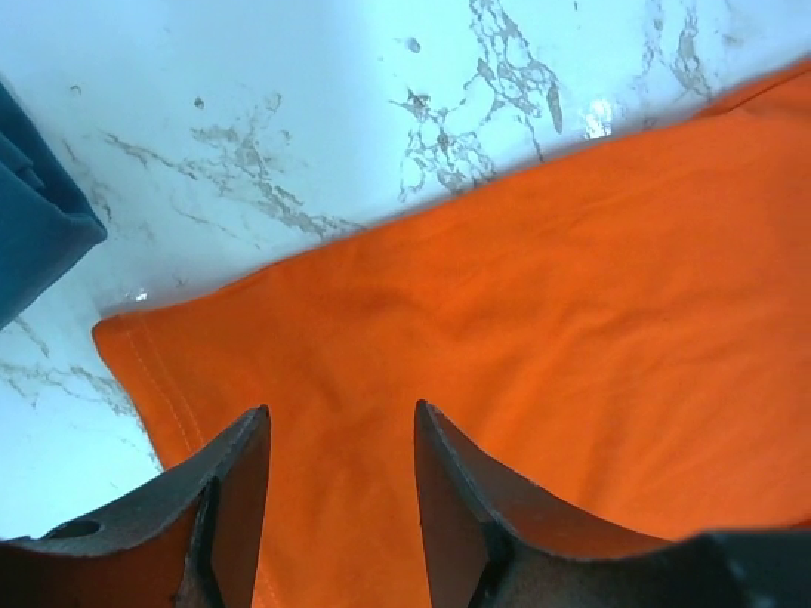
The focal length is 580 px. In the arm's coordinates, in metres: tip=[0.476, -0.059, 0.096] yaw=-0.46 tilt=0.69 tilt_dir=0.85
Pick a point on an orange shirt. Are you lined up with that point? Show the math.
Orange shirt: at (601, 308)
Where the gripper would land, going straight down: (299, 351)
Error right in the picture ≈ 0.133 m
Error up in the picture ≈ 0.011 m
Picture right, in the arm's axes = (cos(yaw), sin(yaw)) = (cos(-0.46), sin(-0.46)) = (0.896, -0.444)
Picture up, in the arm's axes = (-sin(yaw), cos(yaw)) = (0.444, 0.896)
Move = error right × picture right + error up × picture up = 0.133 × (0.896, -0.444) + 0.011 × (0.444, 0.896) = (0.124, -0.049) m
New position = tip + move = (0.476, -0.059) + (0.124, -0.049) = (0.600, -0.108) m
Length of the move = √(0.124² + (-0.049)²) = 0.133 m
Lined up (within 0.02 m)? 0.133 ≥ 0.02, so no
